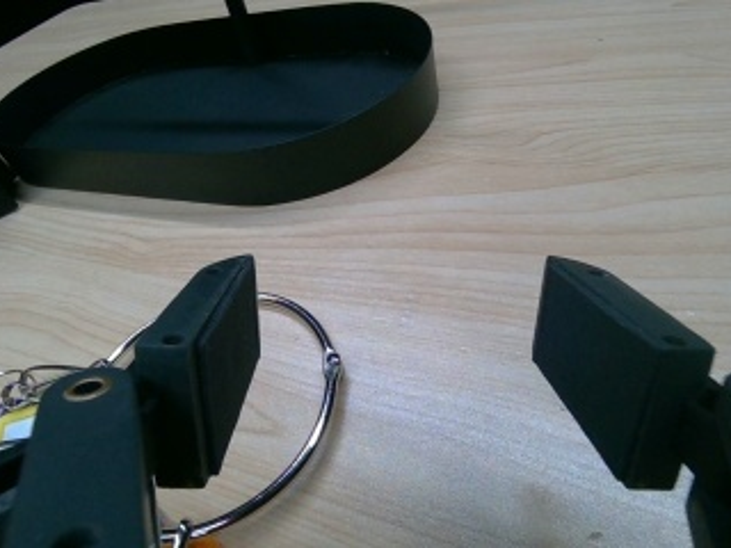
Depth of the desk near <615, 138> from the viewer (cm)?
20.7 centimeters
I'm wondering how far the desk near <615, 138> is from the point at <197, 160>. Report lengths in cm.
17.8 centimeters
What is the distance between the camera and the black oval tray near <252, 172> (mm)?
213 millimeters
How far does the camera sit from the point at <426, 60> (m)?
0.225 meters
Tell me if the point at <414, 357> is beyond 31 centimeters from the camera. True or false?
false
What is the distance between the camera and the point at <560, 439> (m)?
0.127 meters
